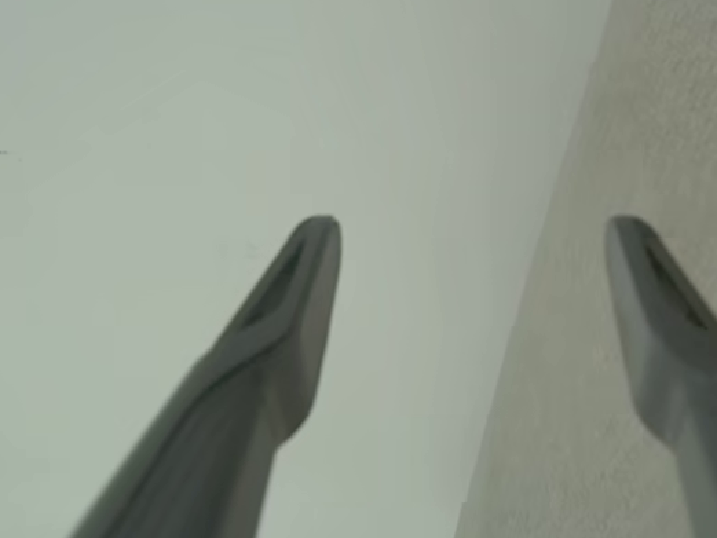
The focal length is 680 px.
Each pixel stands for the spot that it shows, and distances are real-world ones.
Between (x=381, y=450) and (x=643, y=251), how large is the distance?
0.89m

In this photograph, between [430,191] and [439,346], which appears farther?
[439,346]

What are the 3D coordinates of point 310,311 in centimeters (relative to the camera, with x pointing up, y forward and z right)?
(-0.6, 9.6, -0.6)

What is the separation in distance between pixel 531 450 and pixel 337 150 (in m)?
0.37

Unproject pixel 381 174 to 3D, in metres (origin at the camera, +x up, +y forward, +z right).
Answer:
(0.098, 0.685, 0.023)

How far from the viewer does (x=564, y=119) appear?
628 mm

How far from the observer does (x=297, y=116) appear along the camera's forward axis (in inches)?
25.78

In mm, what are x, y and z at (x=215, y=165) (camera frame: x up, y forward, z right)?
(106, 696, -143)

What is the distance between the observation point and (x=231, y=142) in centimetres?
67.8

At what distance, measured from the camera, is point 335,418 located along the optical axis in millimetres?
910

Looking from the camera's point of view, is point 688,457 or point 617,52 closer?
point 688,457

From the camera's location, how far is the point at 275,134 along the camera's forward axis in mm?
668

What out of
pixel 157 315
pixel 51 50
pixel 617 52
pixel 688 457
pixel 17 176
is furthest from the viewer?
pixel 157 315

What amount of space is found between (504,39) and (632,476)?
43.5 cm

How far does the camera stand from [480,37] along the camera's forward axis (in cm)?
59.0

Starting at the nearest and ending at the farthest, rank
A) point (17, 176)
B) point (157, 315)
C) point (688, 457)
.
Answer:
point (688, 457) → point (17, 176) → point (157, 315)

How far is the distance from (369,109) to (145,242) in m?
0.29

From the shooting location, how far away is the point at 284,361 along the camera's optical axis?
89 mm

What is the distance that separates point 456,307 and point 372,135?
0.24 meters

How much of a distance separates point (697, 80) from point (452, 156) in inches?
16.86

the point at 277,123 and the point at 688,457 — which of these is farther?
the point at 277,123

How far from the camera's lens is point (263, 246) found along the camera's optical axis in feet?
2.46

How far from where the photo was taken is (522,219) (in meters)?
0.70
